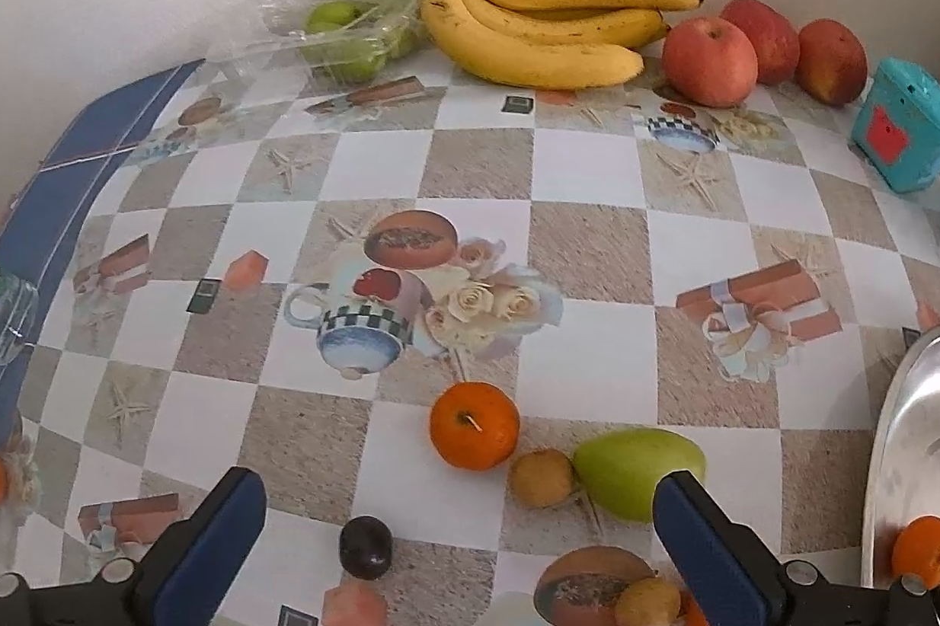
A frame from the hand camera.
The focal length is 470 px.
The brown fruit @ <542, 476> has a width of 2.6 cm.
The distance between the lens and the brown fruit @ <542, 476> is 17.3 cm.
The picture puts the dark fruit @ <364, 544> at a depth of 17.0 cm.
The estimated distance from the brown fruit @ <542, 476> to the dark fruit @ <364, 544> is 7.5 cm.
